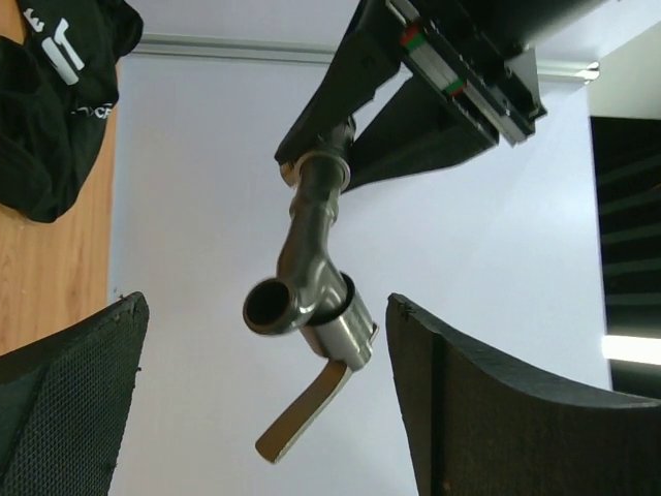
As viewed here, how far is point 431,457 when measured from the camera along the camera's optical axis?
0.346 feet

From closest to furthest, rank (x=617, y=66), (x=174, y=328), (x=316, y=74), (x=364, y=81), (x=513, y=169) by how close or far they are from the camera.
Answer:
(x=364, y=81) → (x=174, y=328) → (x=316, y=74) → (x=513, y=169) → (x=617, y=66)

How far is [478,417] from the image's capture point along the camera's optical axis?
0.266 feet

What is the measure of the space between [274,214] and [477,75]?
2.149ft

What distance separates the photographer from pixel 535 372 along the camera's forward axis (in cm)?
8.9

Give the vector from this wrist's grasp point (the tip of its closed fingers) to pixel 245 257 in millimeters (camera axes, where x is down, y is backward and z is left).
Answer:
(-1, -633, 131)

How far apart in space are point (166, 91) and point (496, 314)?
2.424 ft

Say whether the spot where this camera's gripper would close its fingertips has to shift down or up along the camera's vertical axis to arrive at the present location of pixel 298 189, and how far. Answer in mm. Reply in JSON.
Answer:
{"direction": "up", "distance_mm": 44}

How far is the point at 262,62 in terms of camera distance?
2.735ft

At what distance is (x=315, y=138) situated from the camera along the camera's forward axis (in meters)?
0.199

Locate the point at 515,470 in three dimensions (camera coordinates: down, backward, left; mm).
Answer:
(33, -69, -27)

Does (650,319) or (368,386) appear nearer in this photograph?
(368,386)

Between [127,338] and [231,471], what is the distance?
0.708 meters

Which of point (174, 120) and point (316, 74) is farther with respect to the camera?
point (316, 74)

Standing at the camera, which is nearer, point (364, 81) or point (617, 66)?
point (364, 81)

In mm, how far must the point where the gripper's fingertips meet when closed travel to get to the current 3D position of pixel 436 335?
61

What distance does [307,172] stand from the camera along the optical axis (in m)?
0.197

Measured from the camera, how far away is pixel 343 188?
0.669 feet

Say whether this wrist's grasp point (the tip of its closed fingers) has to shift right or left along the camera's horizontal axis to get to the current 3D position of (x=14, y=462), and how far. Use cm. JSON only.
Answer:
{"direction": "left", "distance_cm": 3.3}

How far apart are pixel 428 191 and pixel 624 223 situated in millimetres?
1802

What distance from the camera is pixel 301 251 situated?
0.161 meters

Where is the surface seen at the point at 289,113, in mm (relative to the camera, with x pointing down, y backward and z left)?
(-255, -834, 79)

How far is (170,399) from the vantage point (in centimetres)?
72.0

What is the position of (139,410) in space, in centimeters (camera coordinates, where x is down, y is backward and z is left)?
(27.0, -70.6, 31.6)

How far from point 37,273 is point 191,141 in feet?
1.337

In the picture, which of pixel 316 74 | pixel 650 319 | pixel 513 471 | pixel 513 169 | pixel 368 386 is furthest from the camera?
pixel 650 319

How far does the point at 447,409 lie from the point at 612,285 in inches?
101.07
